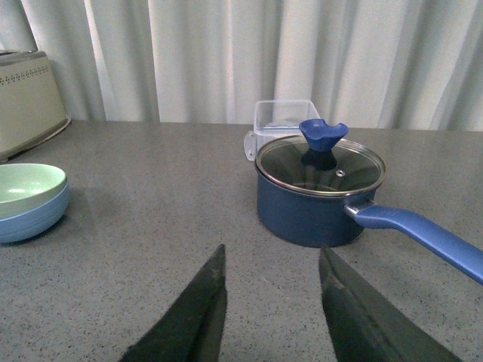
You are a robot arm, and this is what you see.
* **the long blue handle at pixel (423, 232) from gripper fingertips:** 222mm
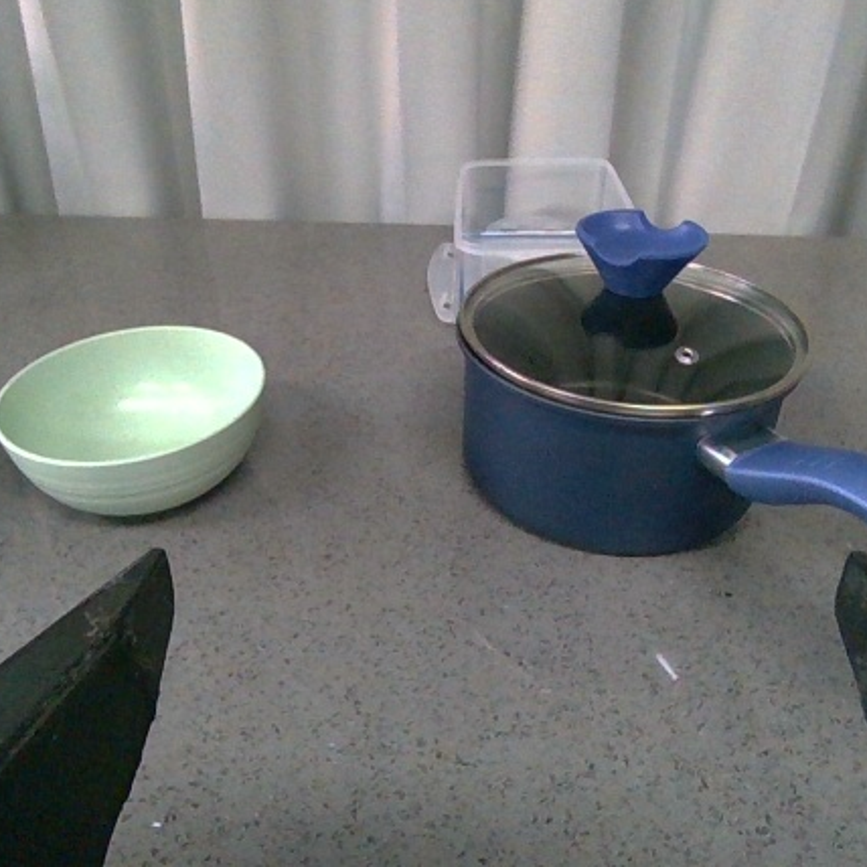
* **the green bowl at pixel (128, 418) from gripper fingertips:** 401mm
